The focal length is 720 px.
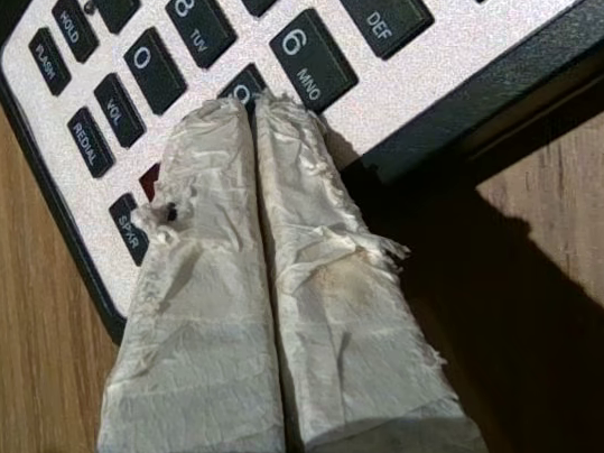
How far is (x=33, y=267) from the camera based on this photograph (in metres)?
0.21

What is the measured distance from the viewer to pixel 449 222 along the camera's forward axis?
15.4cm

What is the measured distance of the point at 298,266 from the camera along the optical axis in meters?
0.09

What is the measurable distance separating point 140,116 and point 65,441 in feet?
0.40

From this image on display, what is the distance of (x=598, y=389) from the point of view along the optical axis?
0.477 feet

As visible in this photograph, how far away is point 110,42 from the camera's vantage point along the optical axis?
5.84 inches

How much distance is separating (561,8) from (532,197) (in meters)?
0.05

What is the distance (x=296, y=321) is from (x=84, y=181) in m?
0.09

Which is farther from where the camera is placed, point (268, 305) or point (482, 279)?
point (482, 279)

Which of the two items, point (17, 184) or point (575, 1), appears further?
point (17, 184)

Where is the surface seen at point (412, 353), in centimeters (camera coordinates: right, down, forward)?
(1.2, 1.4, 8.3)

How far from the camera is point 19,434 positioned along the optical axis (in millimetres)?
227

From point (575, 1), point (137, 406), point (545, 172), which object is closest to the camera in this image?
point (137, 406)

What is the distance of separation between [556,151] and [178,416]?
0.10 metres

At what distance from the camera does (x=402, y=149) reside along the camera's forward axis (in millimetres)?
116

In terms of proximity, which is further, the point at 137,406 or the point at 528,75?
the point at 528,75

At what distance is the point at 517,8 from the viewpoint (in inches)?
4.12

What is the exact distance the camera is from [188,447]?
7.2 centimetres

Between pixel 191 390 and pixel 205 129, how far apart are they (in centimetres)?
4.7

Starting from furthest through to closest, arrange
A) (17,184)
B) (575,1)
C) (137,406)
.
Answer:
(17,184) > (575,1) > (137,406)

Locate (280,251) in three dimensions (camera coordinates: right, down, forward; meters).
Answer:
(-0.003, 0.003, 0.094)

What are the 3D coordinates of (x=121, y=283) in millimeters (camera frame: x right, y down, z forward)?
(-40, 13, 156)
